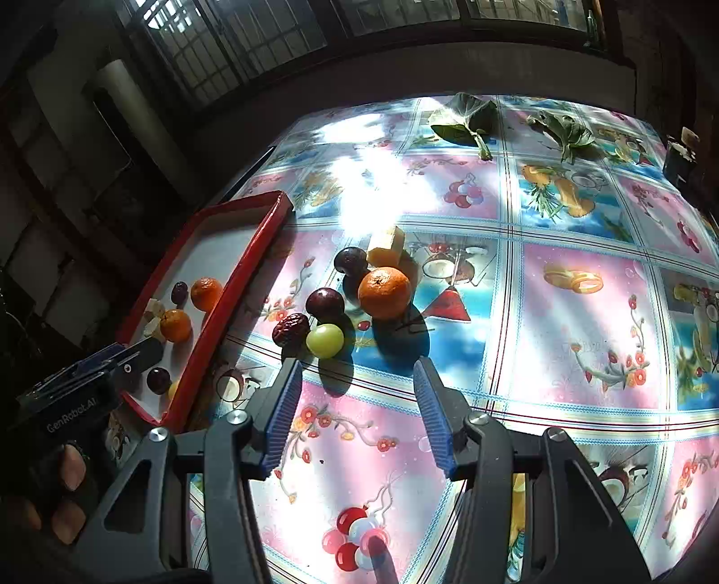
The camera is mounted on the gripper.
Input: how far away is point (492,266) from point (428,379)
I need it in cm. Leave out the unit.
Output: 13.2
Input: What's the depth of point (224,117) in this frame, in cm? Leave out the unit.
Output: 132.1
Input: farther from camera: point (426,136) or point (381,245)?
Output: point (426,136)
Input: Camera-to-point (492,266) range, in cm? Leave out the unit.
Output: 19.2
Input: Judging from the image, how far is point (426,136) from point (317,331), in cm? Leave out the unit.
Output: 33.4
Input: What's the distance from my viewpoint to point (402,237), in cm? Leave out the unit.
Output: 21.6
